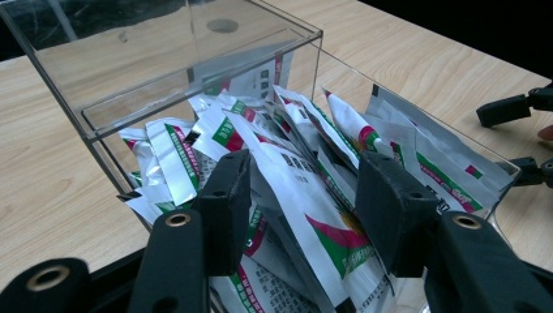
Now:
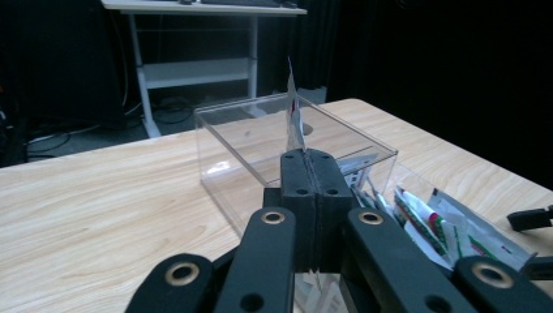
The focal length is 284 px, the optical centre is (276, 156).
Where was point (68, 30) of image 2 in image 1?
out of view
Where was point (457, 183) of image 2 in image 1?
[420, 75]
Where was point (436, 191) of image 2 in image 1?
[376, 89]
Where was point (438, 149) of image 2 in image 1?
[401, 34]
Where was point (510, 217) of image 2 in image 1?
[480, 111]
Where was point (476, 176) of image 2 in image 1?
[444, 64]
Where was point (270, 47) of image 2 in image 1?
out of view
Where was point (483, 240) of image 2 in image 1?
[441, 162]
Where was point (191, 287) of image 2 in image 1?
on the gripper
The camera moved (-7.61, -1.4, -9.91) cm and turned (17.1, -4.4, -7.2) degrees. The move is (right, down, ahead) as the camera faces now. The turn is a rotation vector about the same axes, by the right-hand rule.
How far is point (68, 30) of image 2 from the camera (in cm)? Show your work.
In image 1: out of view, so can't triangulate
Estimated depth ~ 121.0 cm
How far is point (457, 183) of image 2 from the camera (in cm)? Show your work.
In image 1: (420, 75)
Lens distortion: small
Corrected for the turn = (420, 75) rotated by (-17.1, 4.4, 7.2) degrees = (448, 180)
Shift in x = 448 - 457 = -9 px, too small to triangulate
Estimated depth ~ 45.1 cm
